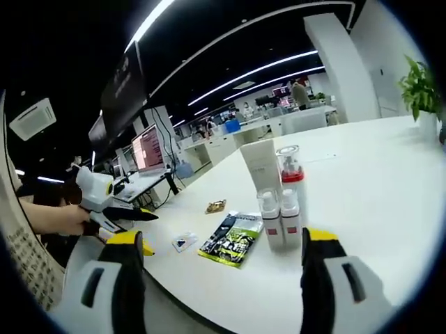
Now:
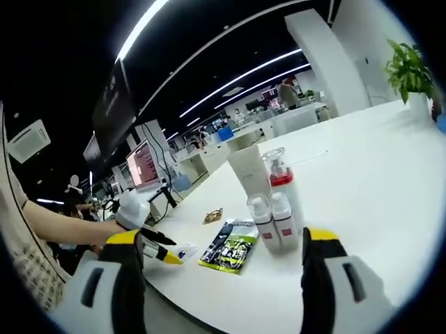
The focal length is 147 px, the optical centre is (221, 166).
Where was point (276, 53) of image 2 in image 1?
[291, 53]
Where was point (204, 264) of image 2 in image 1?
[204, 255]
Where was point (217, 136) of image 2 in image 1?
[224, 127]
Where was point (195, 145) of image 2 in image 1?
[201, 135]
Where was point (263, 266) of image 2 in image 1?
[265, 261]
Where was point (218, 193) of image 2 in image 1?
[222, 185]
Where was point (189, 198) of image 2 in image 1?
[192, 187]
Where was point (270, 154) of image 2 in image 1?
[284, 150]
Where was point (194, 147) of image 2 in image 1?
[200, 136]
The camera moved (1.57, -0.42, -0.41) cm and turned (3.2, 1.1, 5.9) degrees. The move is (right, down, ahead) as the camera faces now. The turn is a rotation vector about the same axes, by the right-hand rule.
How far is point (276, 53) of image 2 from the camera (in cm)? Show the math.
Same point in image 1: (291, 53)
Lens distortion: too large to triangulate
Estimated depth: about 319.8 cm
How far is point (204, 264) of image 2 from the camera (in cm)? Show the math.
Same point in image 1: (204, 255)
Lens distortion: too large to triangulate
Estimated depth: about 26.6 cm
